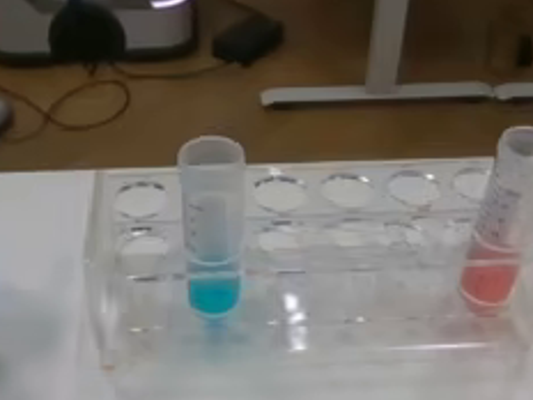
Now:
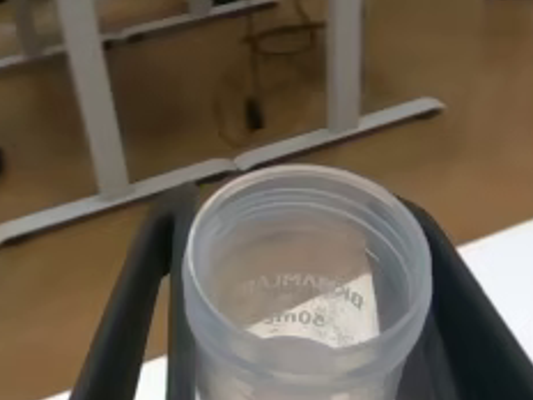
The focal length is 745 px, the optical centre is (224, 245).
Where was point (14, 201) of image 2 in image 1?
[284, 72]
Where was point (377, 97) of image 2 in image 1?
out of view
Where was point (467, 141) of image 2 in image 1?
out of view
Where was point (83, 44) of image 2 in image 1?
out of view
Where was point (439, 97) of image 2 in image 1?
out of view
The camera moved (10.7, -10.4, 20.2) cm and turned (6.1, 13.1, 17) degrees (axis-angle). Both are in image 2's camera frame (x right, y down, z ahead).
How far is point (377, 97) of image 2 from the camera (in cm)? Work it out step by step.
In image 1: out of view, so can't triangulate
Depth by eye ≈ 204.4 cm
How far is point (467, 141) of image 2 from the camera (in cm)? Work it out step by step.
In image 1: out of view, so can't triangulate
Depth by eye ≈ 183.3 cm
